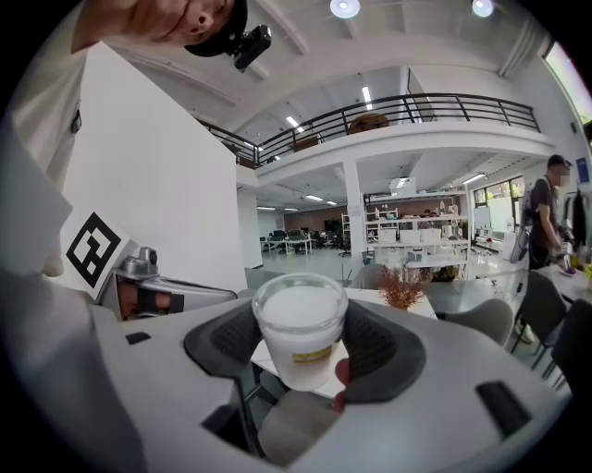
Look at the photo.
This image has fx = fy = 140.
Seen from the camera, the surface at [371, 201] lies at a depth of 2.41m.
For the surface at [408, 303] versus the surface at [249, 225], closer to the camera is the surface at [408, 303].
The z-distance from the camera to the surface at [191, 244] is 0.91m.
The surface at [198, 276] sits 0.92m from the camera.
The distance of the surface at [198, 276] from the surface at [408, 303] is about 1.30m.
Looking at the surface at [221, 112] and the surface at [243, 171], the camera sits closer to the surface at [243, 171].
